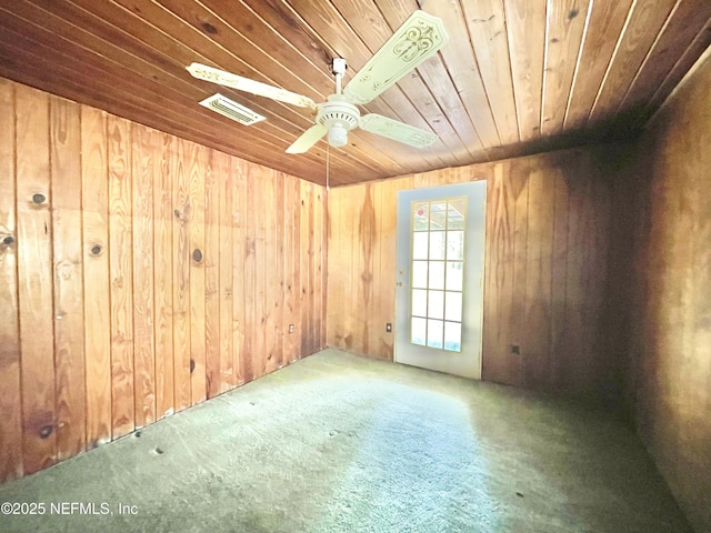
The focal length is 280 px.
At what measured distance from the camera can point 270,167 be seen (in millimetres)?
2854

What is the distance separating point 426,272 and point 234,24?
2.53m

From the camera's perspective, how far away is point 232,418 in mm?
2102

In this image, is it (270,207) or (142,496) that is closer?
(142,496)

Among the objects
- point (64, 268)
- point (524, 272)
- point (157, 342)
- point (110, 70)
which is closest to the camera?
point (110, 70)

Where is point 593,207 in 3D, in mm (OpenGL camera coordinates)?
(1973, 492, -2291)

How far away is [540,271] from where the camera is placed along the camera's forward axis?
2.51 meters

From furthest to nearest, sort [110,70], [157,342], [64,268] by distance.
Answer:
[157,342]
[64,268]
[110,70]

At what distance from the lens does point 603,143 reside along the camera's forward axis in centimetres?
224

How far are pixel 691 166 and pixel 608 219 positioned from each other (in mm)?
987

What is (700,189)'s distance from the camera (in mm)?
1283

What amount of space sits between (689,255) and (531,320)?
1.31m

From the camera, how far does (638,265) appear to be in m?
1.93

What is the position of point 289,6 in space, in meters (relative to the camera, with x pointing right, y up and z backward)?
(-0.24, 0.95, -1.00)

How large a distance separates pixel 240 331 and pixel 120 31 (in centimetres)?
221

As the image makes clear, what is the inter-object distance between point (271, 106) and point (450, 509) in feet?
7.70

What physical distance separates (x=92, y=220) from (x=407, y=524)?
2.42 meters

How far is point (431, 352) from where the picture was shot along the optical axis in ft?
9.85

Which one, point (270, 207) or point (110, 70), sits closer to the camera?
point (110, 70)

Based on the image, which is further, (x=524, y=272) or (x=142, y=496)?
(x=524, y=272)

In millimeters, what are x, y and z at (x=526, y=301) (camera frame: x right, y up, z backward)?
(1580, -324, -2564)

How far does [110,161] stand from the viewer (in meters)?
1.80

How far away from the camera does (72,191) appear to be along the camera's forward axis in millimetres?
1652
